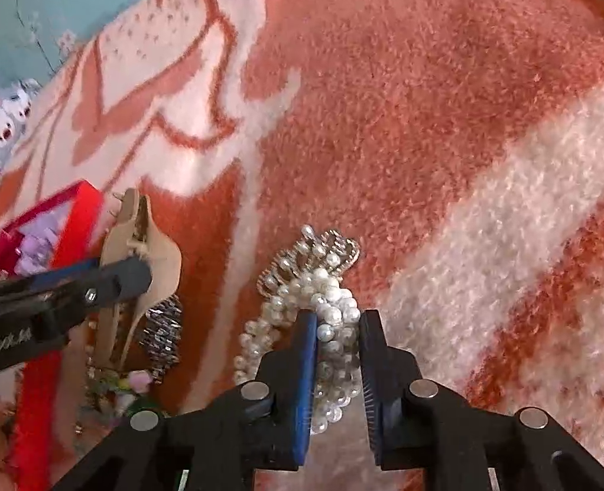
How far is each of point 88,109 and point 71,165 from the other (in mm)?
89

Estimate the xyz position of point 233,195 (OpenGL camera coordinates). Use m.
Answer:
(-0.044, 0.032, -0.228)

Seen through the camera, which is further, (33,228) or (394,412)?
(33,228)

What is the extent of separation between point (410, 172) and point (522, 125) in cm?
5.5

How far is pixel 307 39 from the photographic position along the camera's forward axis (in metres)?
0.256

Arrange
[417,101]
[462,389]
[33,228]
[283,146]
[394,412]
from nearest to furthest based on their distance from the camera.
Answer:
1. [394,412]
2. [462,389]
3. [417,101]
4. [283,146]
5. [33,228]

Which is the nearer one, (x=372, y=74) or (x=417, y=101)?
(x=417, y=101)

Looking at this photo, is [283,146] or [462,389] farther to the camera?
[283,146]

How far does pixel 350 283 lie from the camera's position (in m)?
0.143

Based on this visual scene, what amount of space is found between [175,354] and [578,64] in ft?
0.848

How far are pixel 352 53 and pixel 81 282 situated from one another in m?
0.212

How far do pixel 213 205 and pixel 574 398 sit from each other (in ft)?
0.726

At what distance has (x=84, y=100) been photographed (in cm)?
40.3

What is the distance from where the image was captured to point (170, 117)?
0.302m

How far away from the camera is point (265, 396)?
75 mm

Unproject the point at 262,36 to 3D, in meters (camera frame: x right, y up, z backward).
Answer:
(-0.040, 0.190, -0.294)

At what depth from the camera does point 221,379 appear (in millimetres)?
153

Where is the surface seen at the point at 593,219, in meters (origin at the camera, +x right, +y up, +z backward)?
(0.102, 0.008, -0.098)

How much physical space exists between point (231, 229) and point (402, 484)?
0.526ft

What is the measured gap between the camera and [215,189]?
243mm

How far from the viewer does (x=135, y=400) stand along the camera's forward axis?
0.174 m

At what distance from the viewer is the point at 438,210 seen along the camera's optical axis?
136 mm

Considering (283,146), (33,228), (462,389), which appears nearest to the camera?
(462,389)
